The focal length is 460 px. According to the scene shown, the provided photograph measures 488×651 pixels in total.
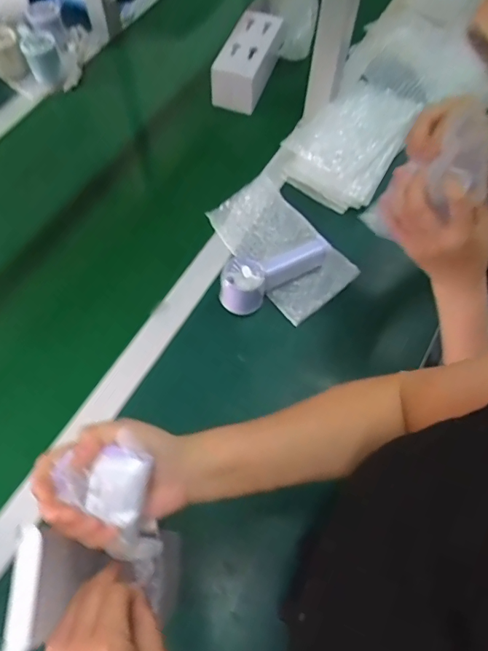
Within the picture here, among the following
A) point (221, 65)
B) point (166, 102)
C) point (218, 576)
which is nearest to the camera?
point (218, 576)

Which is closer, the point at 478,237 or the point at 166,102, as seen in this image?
the point at 478,237

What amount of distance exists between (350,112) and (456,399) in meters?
0.60

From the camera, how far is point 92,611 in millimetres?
289

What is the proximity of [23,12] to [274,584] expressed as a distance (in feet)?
3.23

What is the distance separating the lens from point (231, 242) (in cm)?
66.3

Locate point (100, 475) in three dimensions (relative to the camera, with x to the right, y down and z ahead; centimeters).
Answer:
(-9.6, 10.0, 31.1)

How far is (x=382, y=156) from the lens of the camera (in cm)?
71.3

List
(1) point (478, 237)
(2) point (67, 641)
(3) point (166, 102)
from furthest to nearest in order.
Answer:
1. (3) point (166, 102)
2. (1) point (478, 237)
3. (2) point (67, 641)

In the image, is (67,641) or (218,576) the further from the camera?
(218,576)

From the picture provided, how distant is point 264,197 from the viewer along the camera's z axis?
662mm

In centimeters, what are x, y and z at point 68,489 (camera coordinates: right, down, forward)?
(-11.8, 11.0, 31.1)

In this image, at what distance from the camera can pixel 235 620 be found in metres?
0.47

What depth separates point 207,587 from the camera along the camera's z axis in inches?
19.03

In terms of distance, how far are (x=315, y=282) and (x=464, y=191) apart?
259 millimetres

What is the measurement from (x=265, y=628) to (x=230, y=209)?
0.52 metres

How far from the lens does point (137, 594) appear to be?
31.9 centimetres

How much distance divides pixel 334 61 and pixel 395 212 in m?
0.38

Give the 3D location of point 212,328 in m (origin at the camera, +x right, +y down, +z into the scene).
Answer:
(-0.044, 0.005, 0.643)

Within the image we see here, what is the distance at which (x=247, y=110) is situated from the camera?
802 millimetres

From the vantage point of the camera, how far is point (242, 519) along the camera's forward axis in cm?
49.7

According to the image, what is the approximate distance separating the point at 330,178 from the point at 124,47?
2.008ft
